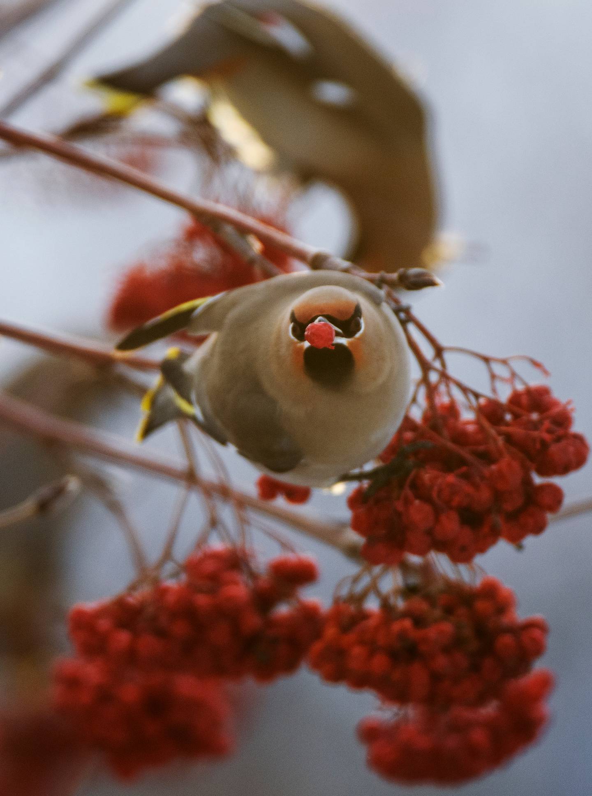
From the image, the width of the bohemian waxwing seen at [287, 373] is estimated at 65 millimetres.
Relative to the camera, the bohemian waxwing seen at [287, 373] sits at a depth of 379 millimetres.
